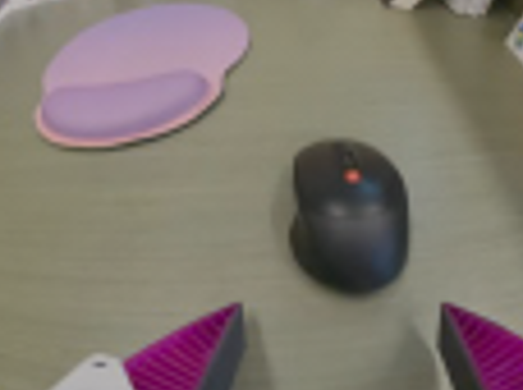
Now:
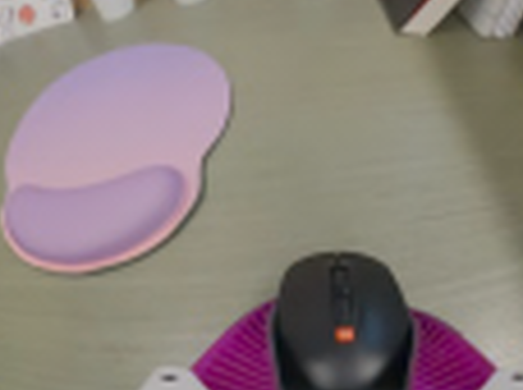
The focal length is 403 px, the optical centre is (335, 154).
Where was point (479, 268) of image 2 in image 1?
[448, 155]
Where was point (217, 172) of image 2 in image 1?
[236, 85]
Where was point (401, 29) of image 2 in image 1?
[389, 3]
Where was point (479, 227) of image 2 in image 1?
[448, 129]
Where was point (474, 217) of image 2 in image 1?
[444, 123]
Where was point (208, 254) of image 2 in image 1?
[225, 134]
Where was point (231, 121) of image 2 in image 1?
[249, 53]
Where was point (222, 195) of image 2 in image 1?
[240, 97]
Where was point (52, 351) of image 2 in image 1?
[69, 209]
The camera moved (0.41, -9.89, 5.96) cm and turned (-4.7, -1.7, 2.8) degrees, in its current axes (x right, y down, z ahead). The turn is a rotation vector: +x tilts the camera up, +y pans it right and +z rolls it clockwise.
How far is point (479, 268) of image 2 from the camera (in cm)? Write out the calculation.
Match in image 1: (448, 155)
Lens distortion: too large to triangulate
Depth ≈ 23.2 cm
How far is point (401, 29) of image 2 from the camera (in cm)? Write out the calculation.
Match in image 1: (389, 3)
Lens distortion: too large to triangulate
Depth ≈ 38.4 cm
